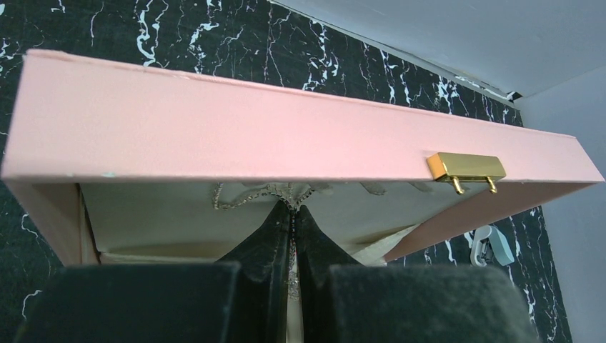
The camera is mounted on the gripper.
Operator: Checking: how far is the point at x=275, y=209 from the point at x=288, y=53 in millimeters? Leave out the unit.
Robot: 320
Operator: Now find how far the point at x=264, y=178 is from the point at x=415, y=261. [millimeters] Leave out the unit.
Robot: 393
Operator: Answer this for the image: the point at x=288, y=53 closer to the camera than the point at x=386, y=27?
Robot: Yes.
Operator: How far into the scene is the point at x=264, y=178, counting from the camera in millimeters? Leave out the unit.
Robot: 71
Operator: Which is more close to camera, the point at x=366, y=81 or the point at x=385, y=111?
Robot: point at x=385, y=111
